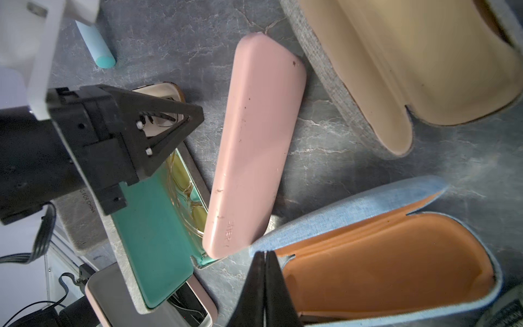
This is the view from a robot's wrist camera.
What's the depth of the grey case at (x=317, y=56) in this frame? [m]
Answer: 0.124 m
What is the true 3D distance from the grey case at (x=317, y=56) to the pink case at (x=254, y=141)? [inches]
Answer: 2.8 in
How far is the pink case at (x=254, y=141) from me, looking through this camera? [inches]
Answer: 5.7 in
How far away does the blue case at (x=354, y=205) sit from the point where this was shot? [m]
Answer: 0.126 m
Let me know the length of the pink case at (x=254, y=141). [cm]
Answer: 16.3 cm
